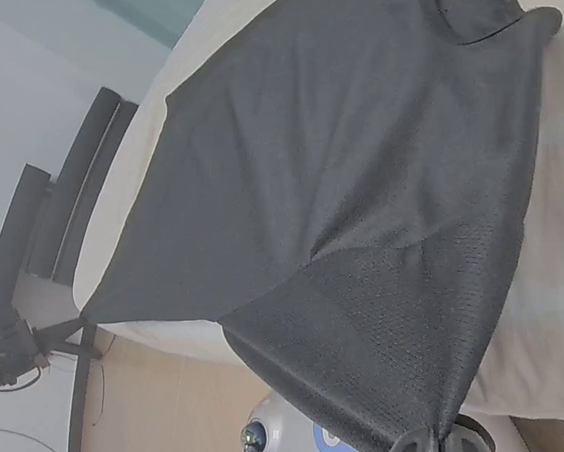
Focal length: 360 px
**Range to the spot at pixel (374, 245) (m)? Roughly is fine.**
0.17 m

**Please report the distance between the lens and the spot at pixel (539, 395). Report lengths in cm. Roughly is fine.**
11 cm

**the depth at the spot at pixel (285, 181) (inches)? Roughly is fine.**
10 in

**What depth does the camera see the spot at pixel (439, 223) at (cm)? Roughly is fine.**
15 cm

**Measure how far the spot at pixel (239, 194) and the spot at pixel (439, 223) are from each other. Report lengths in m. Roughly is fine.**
0.19 m

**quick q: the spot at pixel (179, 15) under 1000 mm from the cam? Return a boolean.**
False

